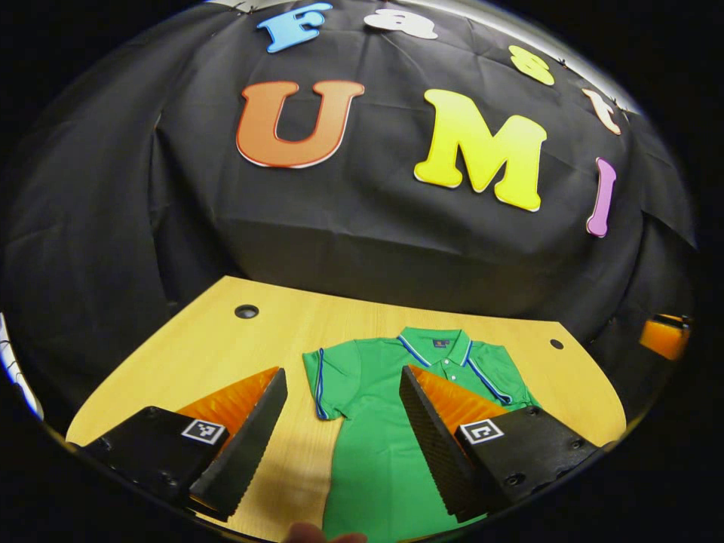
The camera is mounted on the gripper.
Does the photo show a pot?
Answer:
nope
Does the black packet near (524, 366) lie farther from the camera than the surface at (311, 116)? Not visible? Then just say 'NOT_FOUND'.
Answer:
NOT_FOUND
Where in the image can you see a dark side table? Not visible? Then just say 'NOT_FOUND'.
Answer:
NOT_FOUND
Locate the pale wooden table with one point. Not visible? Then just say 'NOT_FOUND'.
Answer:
(208, 354)
